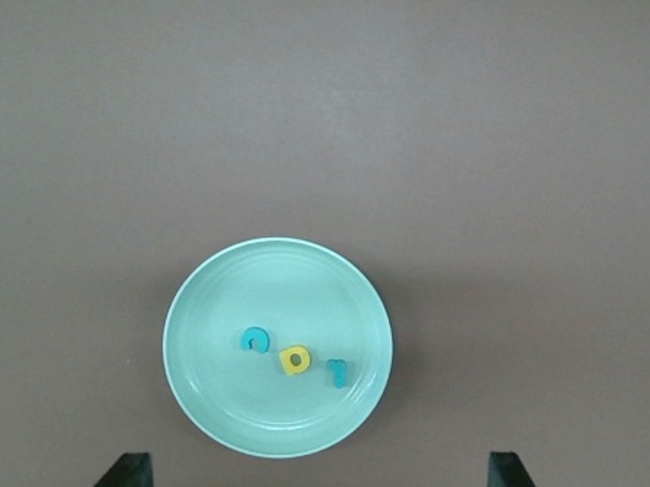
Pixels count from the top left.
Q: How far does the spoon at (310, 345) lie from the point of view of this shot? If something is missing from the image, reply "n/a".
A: n/a
Q: Has the spot at pixel (476, 82) got more than 30 cm of space between it and the camera?
A: yes
Q: How far off is the green plate at (278, 288) from whoever took this picture? If something is missing from the image, reply "n/a".
A: 50.8 cm
